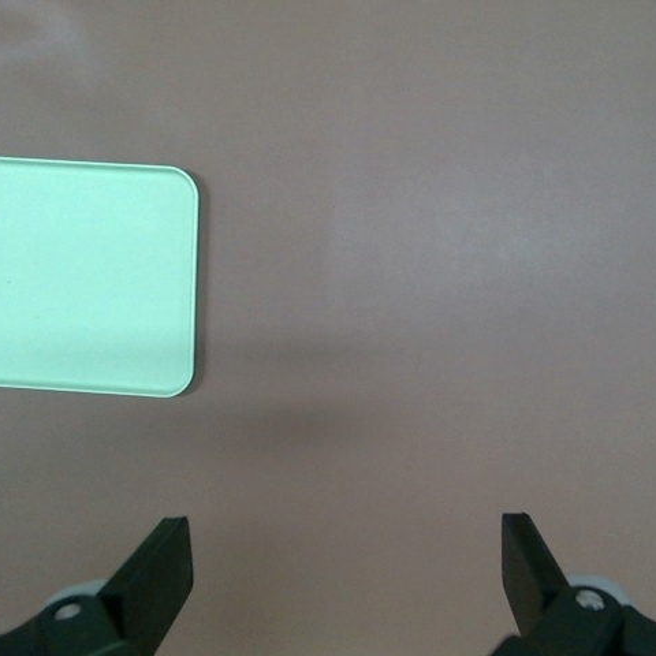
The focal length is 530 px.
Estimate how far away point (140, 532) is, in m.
0.641
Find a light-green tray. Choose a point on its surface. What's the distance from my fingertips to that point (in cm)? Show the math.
Where the fingertips would meet: pixel (347, 522), depth ≈ 16.4 cm
Light-green tray: pixel (70, 256), depth ≈ 61.0 cm
Ahead = object depth − fingertip depth = 61.0 − 16.4 = 44.6 cm
Right of the fingertips ≈ -35.1 cm
Down from the fingertips ≈ -14.6 cm
Straight-line distance = √(ahead² + right² + down²) = √(44.6² + (-35.1)² + (-14.6)²) = 58.6 cm
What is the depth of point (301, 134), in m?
0.594
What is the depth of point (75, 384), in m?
0.623
